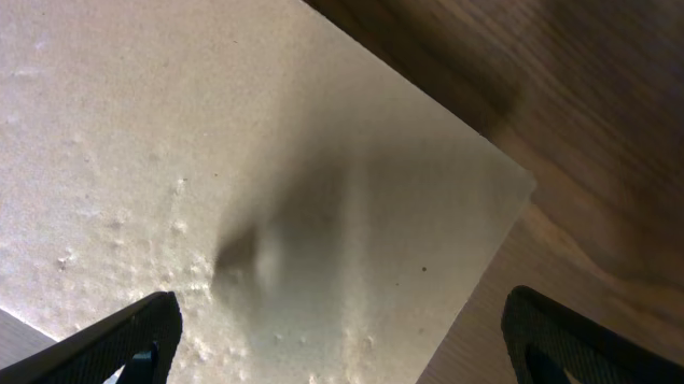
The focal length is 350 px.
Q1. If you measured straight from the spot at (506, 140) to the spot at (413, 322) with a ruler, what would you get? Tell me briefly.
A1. Somewhere around 14.9 centimetres.

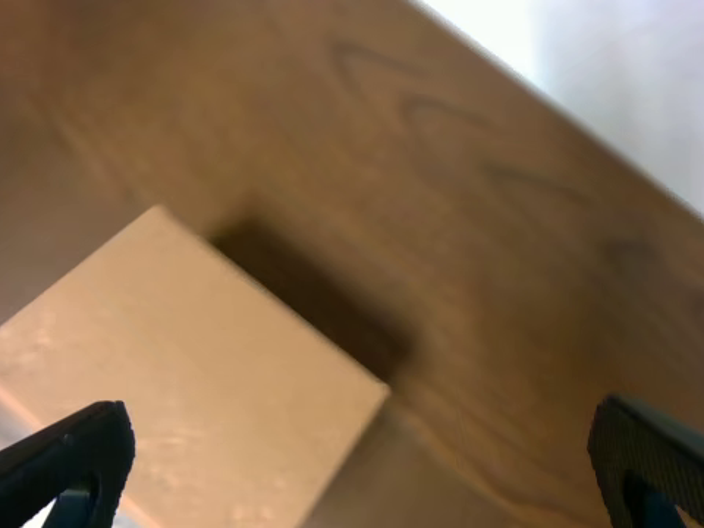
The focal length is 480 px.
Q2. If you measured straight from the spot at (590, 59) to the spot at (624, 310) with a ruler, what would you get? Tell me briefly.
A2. Somewhere around 23.0 centimetres.

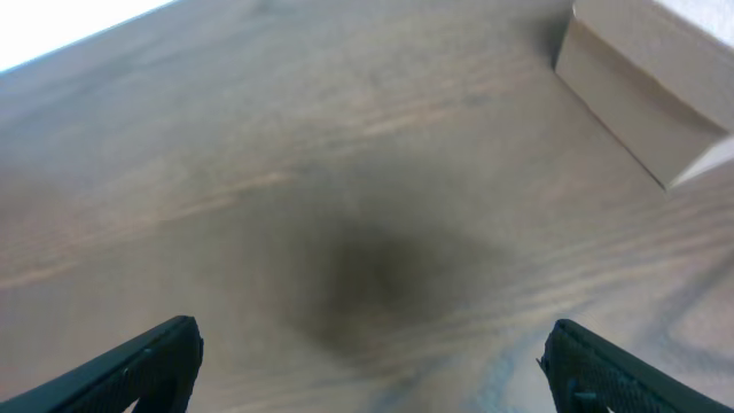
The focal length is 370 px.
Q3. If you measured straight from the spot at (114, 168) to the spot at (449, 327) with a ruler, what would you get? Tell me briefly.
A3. Somewhere around 37.0 centimetres.

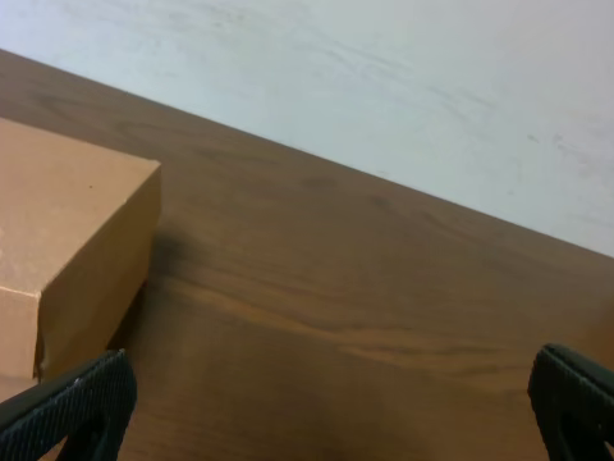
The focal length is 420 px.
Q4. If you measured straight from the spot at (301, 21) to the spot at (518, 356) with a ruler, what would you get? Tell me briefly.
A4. Somewhere around 45.8 centimetres.

